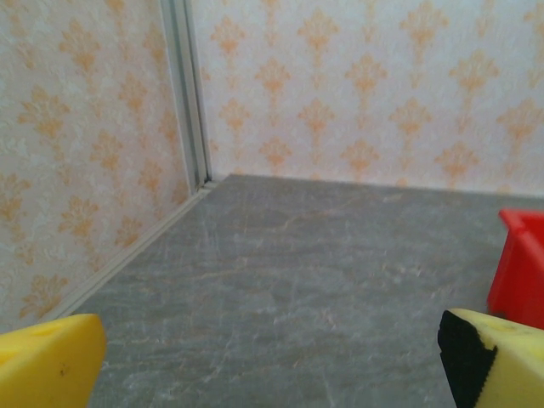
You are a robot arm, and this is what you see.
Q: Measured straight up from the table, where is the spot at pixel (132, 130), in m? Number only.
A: 0.108
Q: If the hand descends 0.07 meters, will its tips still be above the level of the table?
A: yes
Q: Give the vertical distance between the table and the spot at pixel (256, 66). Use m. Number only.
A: 0.175
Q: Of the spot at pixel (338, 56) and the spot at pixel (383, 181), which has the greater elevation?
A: spot at pixel (338, 56)
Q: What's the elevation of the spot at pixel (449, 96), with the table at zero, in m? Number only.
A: 0.129
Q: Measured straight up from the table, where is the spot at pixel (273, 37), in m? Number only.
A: 0.217
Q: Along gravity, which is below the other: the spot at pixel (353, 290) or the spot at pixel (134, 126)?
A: spot at pixel (353, 290)
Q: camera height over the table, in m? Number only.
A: 0.211
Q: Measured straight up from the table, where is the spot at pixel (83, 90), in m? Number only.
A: 0.172
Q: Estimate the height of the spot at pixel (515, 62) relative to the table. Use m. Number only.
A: 0.171
